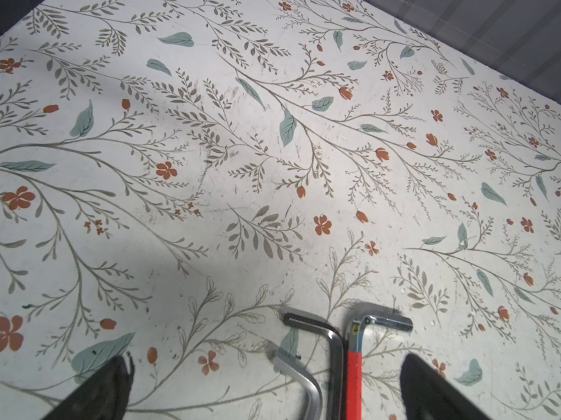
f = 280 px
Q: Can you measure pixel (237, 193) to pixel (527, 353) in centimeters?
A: 26.9
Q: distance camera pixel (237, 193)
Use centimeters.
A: 21.5
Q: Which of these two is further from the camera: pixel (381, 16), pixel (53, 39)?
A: pixel (381, 16)
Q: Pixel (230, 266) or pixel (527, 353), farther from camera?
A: pixel (527, 353)
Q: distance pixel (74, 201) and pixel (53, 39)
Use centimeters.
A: 14.2
